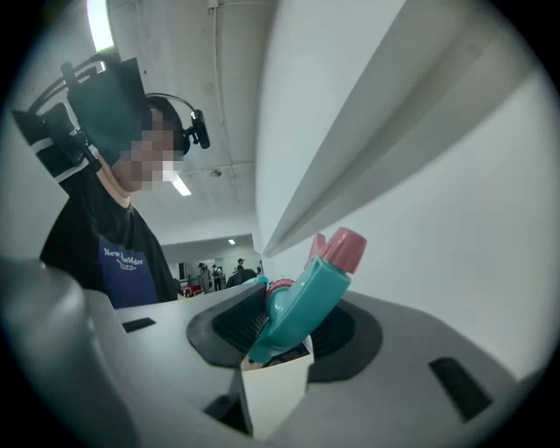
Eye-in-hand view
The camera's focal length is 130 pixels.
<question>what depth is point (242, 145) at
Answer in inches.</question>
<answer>82.1 inches</answer>
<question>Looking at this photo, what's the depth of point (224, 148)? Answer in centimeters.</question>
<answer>222.2 centimeters</answer>
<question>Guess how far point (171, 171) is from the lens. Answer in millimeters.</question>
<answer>1753 millimeters</answer>
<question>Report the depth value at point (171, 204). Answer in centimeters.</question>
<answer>340.2 centimeters</answer>
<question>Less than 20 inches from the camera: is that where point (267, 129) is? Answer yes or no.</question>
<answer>no</answer>
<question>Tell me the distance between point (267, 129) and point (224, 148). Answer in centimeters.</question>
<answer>170.5 centimeters</answer>
